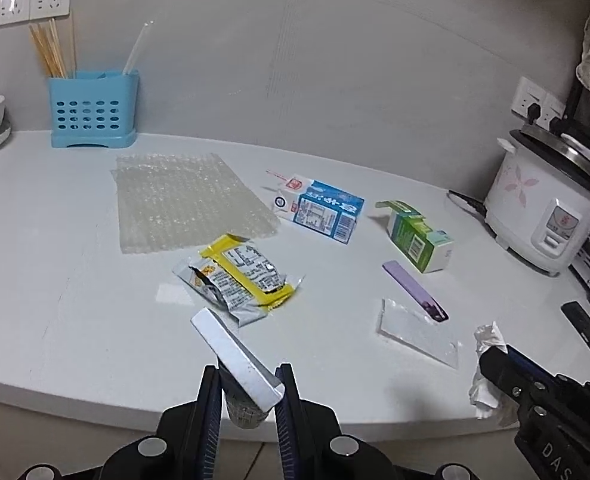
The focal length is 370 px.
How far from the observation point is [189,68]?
0.593 metres

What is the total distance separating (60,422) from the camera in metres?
0.261

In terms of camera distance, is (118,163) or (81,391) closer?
(81,391)

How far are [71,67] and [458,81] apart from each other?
74.0 cm

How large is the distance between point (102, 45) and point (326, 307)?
589 millimetres

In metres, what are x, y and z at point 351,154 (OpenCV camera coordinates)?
(0.115, -0.173, 0.728)

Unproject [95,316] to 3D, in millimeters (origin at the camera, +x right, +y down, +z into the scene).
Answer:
(-173, 63, 280)

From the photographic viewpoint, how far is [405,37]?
0.597 m

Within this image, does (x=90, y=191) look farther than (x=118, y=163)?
No

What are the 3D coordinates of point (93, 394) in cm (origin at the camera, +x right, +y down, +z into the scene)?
(-14.6, 11.1, 22.1)

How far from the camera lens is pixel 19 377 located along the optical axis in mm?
208

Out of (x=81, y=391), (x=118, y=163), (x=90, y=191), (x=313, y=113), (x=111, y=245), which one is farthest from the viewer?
(x=313, y=113)

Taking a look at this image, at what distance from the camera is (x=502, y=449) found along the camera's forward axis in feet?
1.340

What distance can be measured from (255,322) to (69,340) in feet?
0.547

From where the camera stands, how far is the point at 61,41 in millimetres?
505

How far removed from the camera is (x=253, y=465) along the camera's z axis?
1.116ft

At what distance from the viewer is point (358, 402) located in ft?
0.920

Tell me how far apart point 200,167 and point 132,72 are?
9.45 inches

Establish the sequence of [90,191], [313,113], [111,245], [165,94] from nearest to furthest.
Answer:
[111,245]
[90,191]
[165,94]
[313,113]

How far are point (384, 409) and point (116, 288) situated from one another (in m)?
0.267

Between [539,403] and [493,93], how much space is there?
0.733 m

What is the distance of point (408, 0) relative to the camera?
55.4 centimetres

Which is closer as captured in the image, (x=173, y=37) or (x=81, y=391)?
(x=81, y=391)
